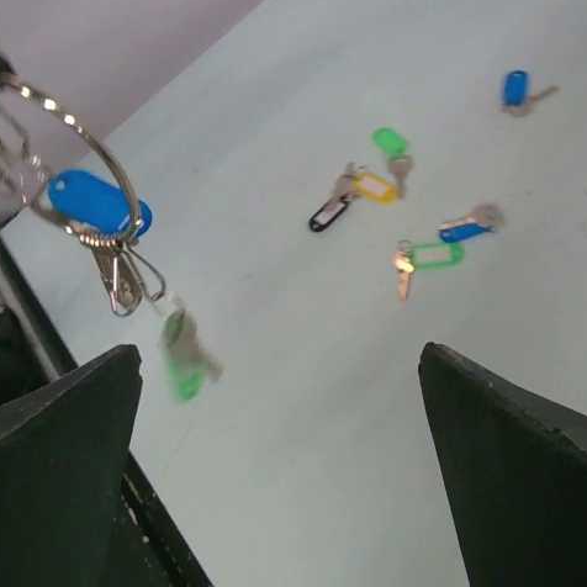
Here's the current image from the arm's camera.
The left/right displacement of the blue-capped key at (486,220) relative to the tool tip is 18.4 centimetres right.
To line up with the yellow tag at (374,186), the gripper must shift right.
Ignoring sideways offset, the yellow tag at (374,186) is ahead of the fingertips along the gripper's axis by 34.0 centimetres.
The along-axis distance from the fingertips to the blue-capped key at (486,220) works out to 27.1 centimetres.
